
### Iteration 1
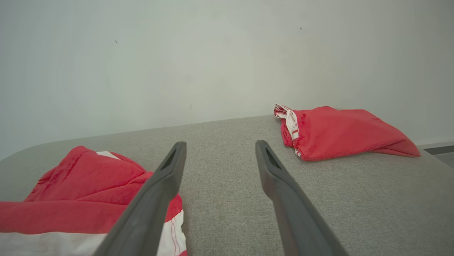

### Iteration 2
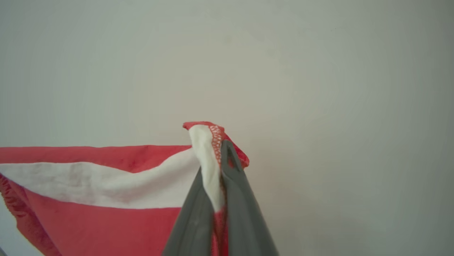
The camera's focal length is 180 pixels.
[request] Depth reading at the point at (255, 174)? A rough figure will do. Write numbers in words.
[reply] three hundred twenty-five millimetres
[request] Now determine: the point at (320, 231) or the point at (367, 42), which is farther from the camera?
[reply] the point at (320, 231)
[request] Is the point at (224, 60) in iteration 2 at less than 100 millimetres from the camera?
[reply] no
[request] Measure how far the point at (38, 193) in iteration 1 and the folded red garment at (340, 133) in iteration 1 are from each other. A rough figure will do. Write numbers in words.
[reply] four hundred seventy-two millimetres
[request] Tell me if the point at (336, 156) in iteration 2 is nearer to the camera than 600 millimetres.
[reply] yes
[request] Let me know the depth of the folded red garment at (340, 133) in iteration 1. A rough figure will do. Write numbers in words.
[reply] two hundred ninety-two millimetres
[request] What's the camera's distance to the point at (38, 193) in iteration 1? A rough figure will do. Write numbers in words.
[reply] two hundred thirty-three millimetres
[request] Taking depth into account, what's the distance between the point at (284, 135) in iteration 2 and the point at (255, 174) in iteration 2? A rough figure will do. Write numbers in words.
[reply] ninety millimetres
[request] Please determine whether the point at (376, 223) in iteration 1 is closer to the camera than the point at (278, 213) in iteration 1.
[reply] no
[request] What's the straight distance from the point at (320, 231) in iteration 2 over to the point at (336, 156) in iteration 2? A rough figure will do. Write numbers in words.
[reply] one hundred forty-nine millimetres
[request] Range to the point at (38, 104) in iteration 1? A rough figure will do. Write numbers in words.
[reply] six hundred forty millimetres
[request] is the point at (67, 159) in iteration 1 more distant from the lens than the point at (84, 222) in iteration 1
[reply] yes
